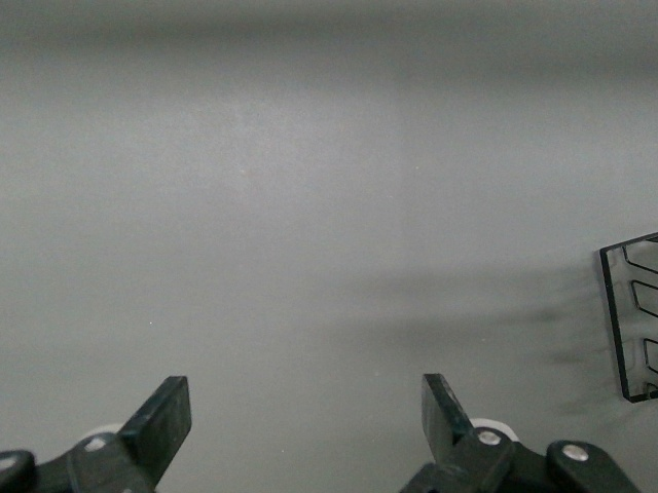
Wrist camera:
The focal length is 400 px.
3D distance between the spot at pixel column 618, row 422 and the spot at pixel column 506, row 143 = 431 mm
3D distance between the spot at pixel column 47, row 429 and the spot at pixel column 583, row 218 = 819 mm
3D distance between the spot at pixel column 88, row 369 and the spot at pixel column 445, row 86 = 630 mm
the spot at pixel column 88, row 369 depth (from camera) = 570 mm
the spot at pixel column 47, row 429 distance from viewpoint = 584 mm
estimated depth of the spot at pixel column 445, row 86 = 510 mm
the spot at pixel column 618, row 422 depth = 566 mm
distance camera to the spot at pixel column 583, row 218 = 529 mm
